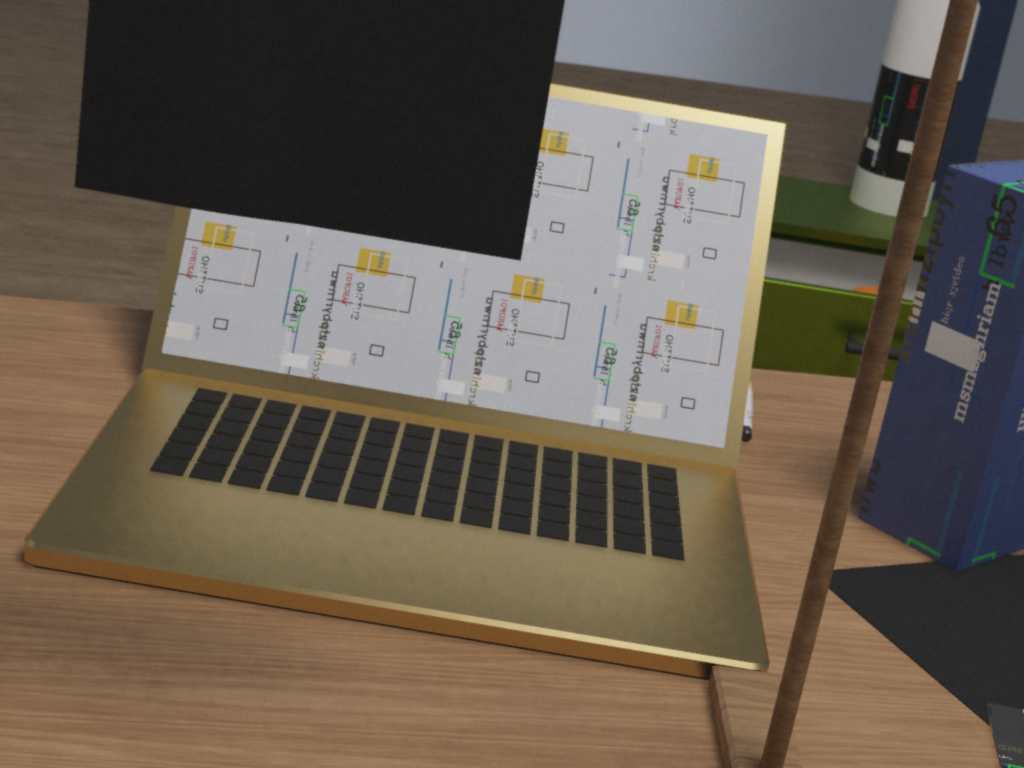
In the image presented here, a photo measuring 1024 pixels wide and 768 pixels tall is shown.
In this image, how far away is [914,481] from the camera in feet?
3.117

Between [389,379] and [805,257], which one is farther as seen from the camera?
[805,257]

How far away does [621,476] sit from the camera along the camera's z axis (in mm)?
952

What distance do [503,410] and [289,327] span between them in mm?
128

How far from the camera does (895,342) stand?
5.677 feet

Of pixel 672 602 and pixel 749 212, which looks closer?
pixel 672 602

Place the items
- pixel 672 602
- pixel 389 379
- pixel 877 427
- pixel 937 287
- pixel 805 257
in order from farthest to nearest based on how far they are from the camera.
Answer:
pixel 805 257 → pixel 877 427 → pixel 389 379 → pixel 937 287 → pixel 672 602

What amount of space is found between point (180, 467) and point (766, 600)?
29.3cm

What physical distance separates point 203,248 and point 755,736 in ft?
1.454

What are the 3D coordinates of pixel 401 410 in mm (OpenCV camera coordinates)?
(-61, 15, 989)

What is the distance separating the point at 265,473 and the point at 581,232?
0.799 feet

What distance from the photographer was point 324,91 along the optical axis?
60.2 centimetres

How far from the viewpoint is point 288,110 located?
0.604m

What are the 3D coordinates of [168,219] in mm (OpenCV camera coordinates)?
(-626, -300, 3266)

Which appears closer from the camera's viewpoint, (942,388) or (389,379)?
(942,388)

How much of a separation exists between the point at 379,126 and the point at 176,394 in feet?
1.281

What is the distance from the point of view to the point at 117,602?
770 mm

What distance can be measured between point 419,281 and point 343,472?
14.9 cm

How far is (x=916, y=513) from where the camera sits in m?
0.952

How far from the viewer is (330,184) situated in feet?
2.012

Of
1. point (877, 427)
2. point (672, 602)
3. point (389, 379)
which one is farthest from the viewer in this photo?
point (877, 427)

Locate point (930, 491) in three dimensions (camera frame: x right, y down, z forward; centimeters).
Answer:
(22.0, 5.7, 94.3)

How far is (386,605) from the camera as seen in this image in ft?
2.572
